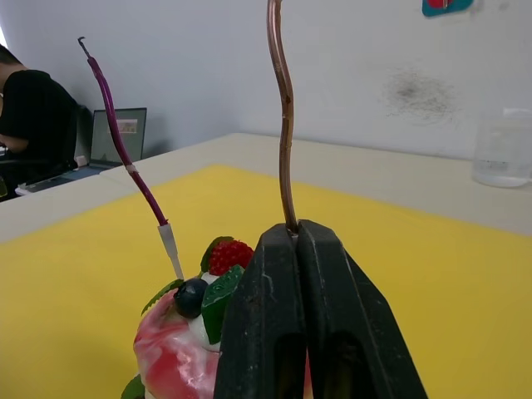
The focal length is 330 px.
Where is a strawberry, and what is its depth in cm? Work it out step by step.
Position in the image: (229, 253)
Edge pixels: (208, 261), (250, 248)
Size in the image = sqrt((250 - 208)**2 + (261 - 248)**2) = 44 px
Physical size ~ 1.8 cm
Distance = focal length * physical size / size in the image = 330 * 1.8 / 44 = 13.5 cm
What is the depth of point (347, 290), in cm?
6.5
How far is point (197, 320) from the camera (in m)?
0.123
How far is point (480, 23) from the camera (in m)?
0.460
